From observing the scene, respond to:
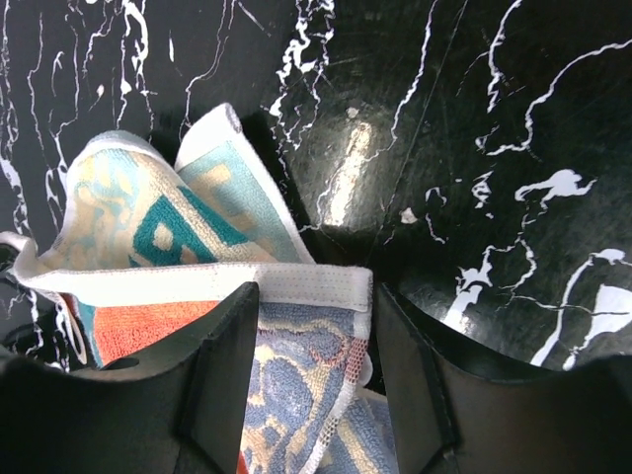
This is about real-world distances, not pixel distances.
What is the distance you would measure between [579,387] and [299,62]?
159 millimetres

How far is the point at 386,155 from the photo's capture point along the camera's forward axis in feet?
0.52

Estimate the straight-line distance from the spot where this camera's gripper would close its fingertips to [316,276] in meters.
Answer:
0.006

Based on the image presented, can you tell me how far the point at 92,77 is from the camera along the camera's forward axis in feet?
0.72

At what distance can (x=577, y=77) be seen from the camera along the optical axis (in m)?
0.12

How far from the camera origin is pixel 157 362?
75mm

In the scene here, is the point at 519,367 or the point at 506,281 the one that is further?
the point at 506,281

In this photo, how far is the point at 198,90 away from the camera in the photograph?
19.0 cm

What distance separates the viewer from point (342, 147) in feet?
0.54

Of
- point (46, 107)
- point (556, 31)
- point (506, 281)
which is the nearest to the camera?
point (556, 31)

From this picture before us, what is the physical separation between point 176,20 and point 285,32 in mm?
62

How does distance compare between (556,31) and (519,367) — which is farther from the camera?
(556,31)

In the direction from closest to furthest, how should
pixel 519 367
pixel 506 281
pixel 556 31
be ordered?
pixel 519 367, pixel 556 31, pixel 506 281

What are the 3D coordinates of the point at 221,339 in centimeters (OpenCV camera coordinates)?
(-2.4, 2.4, 9.3)

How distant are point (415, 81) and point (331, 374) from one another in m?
0.12

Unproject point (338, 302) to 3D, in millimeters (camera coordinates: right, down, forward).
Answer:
(7, 23, 147)

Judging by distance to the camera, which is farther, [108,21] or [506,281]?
[108,21]

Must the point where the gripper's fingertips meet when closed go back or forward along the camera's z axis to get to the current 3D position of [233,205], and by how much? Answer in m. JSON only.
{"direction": "forward", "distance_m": 0.032}

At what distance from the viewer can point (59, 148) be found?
0.811 ft

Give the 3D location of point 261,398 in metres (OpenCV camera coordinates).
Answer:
(-0.026, 0.071, 0.173)

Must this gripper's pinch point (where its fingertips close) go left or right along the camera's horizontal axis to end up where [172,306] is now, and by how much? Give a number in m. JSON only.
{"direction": "left", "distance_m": 0.061}

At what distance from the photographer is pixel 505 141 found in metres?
0.14

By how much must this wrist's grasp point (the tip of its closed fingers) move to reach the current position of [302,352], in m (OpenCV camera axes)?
(-0.005, 0.025, 0.006)

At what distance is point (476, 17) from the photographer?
0.13 m

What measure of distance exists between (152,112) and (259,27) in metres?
0.08

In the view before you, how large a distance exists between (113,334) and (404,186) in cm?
14.4

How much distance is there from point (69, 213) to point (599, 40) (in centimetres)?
26.4
